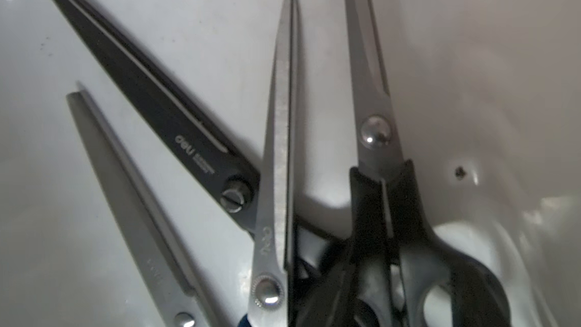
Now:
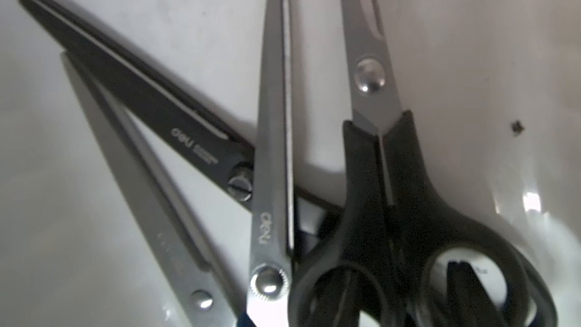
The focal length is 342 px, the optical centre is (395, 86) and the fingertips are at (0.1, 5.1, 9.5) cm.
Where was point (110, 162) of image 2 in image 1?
[103, 185]
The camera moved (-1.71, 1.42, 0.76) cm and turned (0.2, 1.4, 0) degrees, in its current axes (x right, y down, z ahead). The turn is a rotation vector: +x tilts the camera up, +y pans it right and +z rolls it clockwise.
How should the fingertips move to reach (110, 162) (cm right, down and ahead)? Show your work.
Match in image 1: (103, 185)
Lens distortion: small, but non-square pixels can throw off triangulation
Depth by eye ≈ 10.0 cm
Right of the camera = (x - centre x) × depth / focal length = (110 - 395) × 10.0 / 342 = -8.3 cm
Down from the camera = (y - centre y) × depth / focal length = (162 - 86) × 10.0 / 342 = 2.2 cm
From the fingertips = (right, down, depth) - fingertips = (-8.3, 2.2, 10.0) - (0.1, 5.1, 9.5) = (-8.4, -2.9, 0.5) cm
Is that point where the fingertips would close? no
